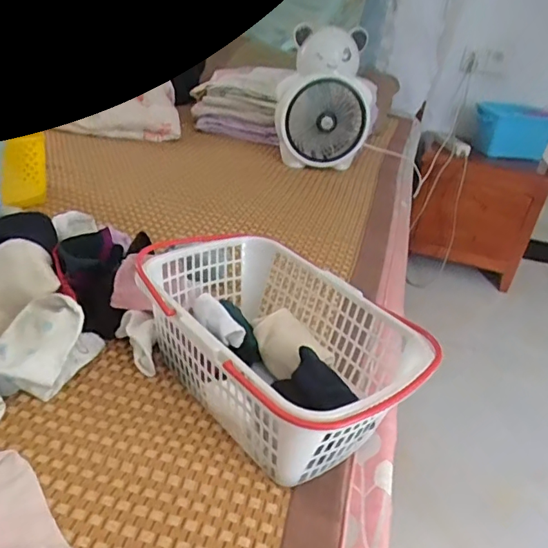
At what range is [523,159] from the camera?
6.365 feet

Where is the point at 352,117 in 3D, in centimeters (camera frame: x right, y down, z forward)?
(20.0, -39.9, 131.7)

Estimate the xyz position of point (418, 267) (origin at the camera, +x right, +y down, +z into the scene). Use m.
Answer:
(0.538, -0.023, 1.925)

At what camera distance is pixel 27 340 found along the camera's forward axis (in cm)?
51.6

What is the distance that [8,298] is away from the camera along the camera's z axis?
552mm

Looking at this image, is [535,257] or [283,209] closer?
[283,209]

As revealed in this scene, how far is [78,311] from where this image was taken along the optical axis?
525 millimetres

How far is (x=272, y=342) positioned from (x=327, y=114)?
78.6 centimetres

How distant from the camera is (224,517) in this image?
42.0 cm

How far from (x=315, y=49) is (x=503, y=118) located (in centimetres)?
103.8

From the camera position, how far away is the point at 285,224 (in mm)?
955

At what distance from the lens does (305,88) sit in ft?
3.971

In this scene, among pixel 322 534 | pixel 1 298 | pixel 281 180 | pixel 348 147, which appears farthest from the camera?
pixel 348 147

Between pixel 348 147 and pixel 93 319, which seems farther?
pixel 348 147

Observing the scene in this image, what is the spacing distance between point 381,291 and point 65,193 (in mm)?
602

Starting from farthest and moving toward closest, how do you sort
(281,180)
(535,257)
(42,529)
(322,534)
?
1. (535,257)
2. (281,180)
3. (322,534)
4. (42,529)

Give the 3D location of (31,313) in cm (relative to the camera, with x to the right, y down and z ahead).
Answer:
(-25.0, 4.1, 53.1)

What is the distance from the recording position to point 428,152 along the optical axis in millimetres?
1935

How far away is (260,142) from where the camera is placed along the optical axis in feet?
4.544

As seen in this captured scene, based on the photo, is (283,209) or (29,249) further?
(283,209)

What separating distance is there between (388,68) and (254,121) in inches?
29.94

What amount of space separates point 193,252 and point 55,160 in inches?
26.40

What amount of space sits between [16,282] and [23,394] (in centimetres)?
12.5
